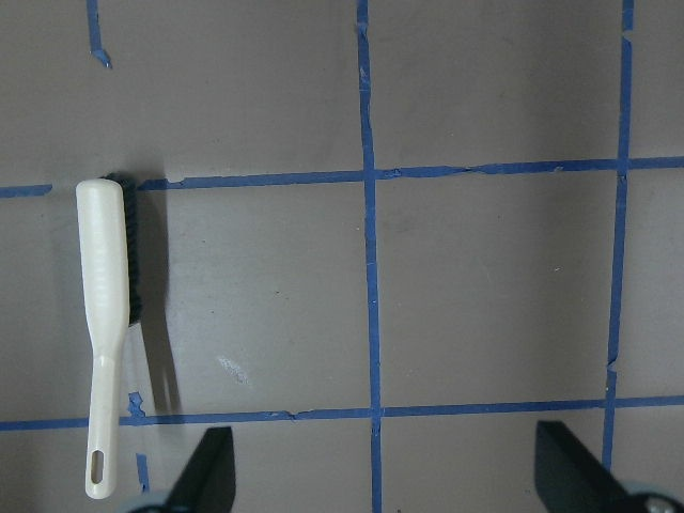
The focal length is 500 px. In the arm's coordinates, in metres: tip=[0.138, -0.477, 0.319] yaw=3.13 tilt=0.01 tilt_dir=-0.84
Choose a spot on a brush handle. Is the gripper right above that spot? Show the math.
Brush handle: at (103, 421)
Going straight down, the gripper lands at: (360, 282)
Error right in the picture ≈ -0.225 m
Error up in the picture ≈ -0.105 m
Picture right, in the arm's axes = (cos(yaw), sin(yaw)) = (cos(3.13), sin(3.13)) = (-1.000, 0.012)
Picture up, in the arm's axes = (-sin(yaw), cos(yaw)) = (-0.012, -1.000)
Move = error right × picture right + error up × picture up = -0.225 × (-1.000, 0.012) + (-0.105) × (-0.012, -1.000) = (0.226, 0.102) m
New position = tip + move = (0.138, -0.477) + (0.226, 0.102) = (0.364, -0.375) m
Length of the move = √(0.226² + 0.102²) = 0.248 m
Lined up (within 0.02 m)? 0.248 ≥ 0.02, so no
